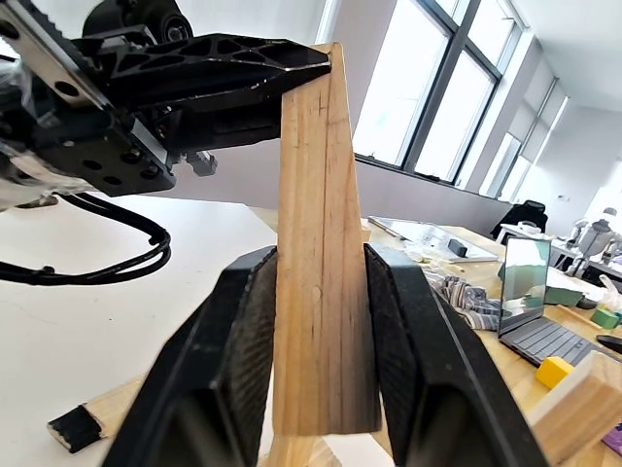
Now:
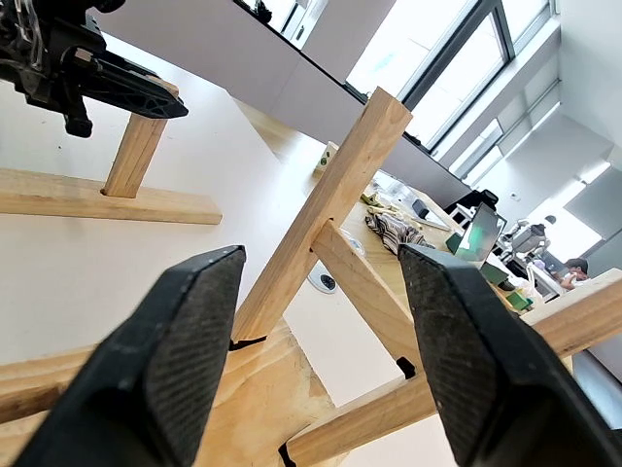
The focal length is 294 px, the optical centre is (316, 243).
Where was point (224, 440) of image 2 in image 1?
out of view
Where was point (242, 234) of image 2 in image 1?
hidden
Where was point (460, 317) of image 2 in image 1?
on the gripper
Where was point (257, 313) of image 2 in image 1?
[287, 447]
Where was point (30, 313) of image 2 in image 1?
out of view
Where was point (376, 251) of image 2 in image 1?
hidden
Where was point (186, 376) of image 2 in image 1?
on the gripper
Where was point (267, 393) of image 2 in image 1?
out of view
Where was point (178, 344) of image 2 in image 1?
on the gripper
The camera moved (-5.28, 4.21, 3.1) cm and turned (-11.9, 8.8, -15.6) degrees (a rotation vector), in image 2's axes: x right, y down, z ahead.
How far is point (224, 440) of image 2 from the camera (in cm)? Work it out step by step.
Same point in image 1: out of view, so can't triangulate
Depth by eye ≈ 18.8 cm
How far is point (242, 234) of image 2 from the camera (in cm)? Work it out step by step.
Same point in image 1: hidden, so can't triangulate
Depth by eye ≈ 39.6 cm
